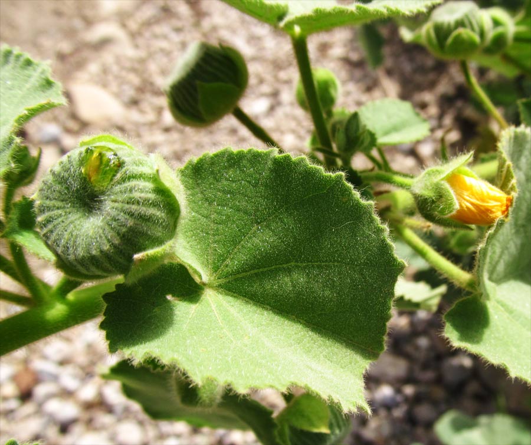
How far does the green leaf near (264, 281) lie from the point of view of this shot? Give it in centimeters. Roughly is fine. 12 cm.
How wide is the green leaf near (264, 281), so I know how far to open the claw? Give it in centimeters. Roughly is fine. 4 cm.
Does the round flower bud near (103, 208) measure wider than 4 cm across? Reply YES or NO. NO.
